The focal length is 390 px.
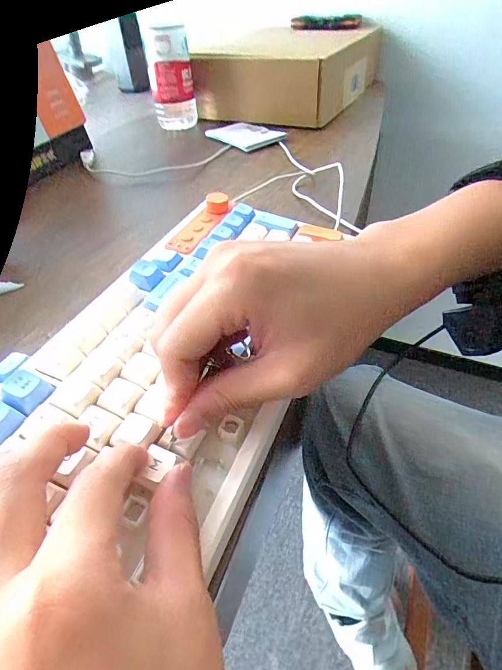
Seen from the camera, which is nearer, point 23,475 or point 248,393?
point 23,475

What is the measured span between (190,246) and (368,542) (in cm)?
45.5

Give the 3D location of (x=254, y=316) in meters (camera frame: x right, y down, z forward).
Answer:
(0.001, -0.007, 0.150)

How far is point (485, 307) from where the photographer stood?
22.5 centimetres

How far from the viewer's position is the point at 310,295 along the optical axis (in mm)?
153

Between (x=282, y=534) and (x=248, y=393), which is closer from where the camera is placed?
(x=248, y=393)

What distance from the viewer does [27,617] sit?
87 millimetres

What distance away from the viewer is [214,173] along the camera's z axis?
48.1 centimetres

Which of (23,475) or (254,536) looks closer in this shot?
(23,475)

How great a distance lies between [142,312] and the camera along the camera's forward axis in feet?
0.754

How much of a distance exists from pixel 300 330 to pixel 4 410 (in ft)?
0.465

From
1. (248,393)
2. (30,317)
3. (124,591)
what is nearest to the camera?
(124,591)

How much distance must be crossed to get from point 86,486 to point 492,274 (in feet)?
0.725

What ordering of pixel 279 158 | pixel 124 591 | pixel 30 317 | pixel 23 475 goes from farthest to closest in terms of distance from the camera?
pixel 279 158 > pixel 30 317 > pixel 23 475 > pixel 124 591

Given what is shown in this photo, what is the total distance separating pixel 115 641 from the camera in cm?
9.1

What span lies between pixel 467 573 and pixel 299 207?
36.1 cm

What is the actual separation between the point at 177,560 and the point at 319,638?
80.1 cm

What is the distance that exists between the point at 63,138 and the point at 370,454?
1.788ft

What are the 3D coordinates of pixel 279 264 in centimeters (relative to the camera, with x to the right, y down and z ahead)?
(1.1, -2.7, 15.2)

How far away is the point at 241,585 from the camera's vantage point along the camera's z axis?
2.627 ft

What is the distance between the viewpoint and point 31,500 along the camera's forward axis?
119 millimetres

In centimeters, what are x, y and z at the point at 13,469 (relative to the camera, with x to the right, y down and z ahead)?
(-7.5, 4.2, 12.2)

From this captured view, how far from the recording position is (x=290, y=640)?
733 mm
